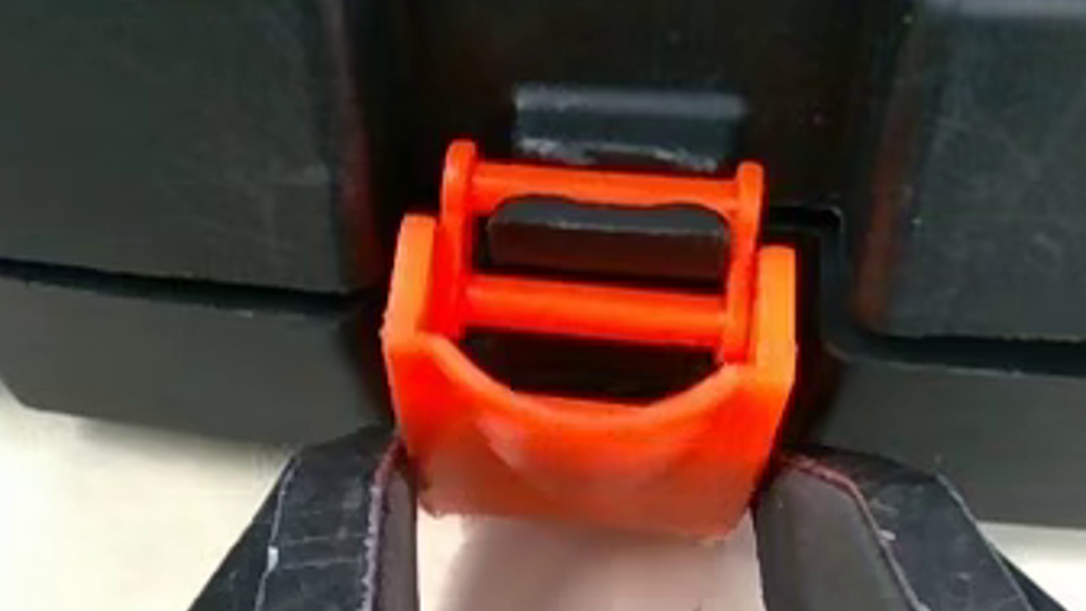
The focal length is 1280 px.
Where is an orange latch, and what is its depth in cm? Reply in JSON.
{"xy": [521, 444], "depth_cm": 8.9}
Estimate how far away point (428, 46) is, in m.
0.084
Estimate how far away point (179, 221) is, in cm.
8.7
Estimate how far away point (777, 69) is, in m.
0.081
